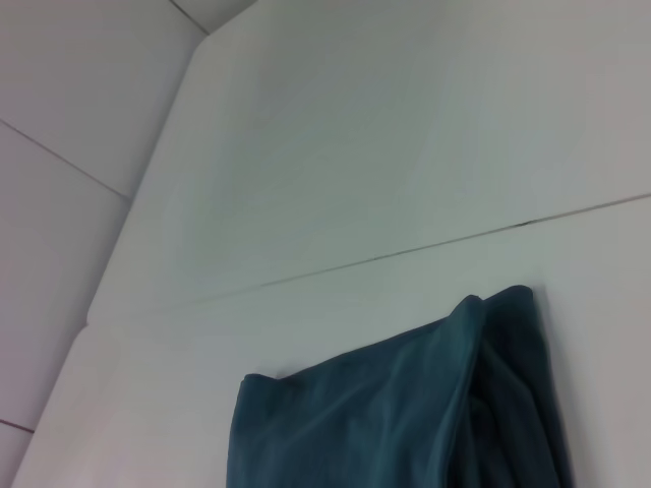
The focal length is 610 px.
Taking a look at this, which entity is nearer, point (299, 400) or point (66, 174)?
point (299, 400)

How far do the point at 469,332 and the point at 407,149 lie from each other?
0.243 meters

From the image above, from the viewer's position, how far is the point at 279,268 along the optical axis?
2.088 feet

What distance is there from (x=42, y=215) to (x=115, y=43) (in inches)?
12.67

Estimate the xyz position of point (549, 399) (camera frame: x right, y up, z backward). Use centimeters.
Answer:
(12.8, -9.0, -36.6)

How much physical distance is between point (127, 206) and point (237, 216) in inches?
13.64

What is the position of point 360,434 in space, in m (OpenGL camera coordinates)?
(0.021, -0.135, -0.442)

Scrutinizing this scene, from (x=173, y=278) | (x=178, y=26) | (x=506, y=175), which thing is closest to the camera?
(x=506, y=175)

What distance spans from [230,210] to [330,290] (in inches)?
10.16

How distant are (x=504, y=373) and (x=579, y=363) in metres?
0.046

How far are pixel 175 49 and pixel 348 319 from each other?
78.8cm

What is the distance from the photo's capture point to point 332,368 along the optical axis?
512 millimetres

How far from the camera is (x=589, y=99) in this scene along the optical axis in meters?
0.469

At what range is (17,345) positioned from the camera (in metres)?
0.866

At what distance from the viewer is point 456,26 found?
635 mm

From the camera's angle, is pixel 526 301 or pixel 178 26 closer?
pixel 526 301

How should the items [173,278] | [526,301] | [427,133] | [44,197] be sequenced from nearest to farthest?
[526,301]
[427,133]
[173,278]
[44,197]

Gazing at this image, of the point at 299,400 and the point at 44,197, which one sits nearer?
the point at 299,400

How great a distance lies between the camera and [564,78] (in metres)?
0.498

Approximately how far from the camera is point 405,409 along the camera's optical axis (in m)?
0.415

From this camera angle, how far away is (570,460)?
0.347 m

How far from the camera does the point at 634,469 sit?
0.324 m

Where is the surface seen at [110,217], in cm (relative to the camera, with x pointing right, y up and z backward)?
(-35.6, 4.8, -99.7)
